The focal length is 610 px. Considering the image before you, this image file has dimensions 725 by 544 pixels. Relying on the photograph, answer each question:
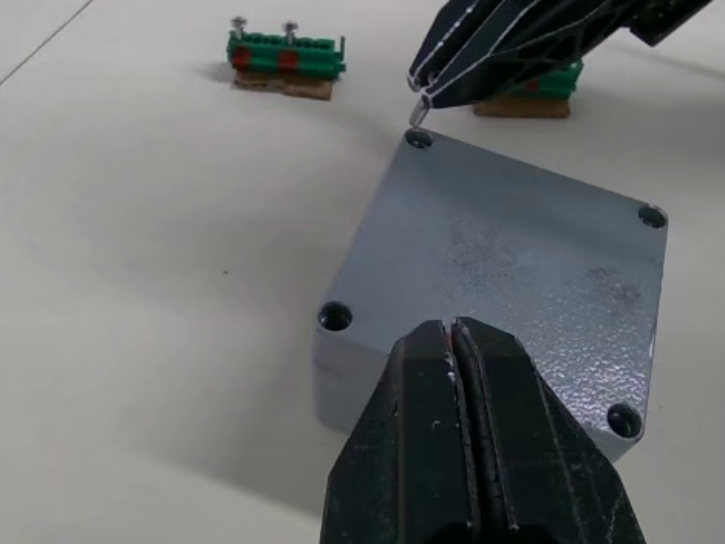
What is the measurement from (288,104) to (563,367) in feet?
0.531

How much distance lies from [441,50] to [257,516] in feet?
0.416

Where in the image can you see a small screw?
[421, 110]

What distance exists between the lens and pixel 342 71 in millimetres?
243

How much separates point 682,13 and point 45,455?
215mm

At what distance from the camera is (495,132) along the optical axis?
203 mm

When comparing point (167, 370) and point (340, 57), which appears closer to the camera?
point (167, 370)

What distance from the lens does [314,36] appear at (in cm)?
26.7

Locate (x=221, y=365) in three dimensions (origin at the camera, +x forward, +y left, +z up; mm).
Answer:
(169, 39, -26)

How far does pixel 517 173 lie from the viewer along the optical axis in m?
0.154

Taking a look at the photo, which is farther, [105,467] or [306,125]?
[306,125]

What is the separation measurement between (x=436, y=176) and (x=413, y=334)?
0.209 feet

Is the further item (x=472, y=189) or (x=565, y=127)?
(x=565, y=127)

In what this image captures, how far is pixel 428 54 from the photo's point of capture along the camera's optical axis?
0.529 feet

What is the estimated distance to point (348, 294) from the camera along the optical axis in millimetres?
129

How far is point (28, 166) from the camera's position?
21.3 cm

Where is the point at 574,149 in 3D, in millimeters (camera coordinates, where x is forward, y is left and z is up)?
(200, -71, 41)

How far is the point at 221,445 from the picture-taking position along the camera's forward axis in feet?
0.511
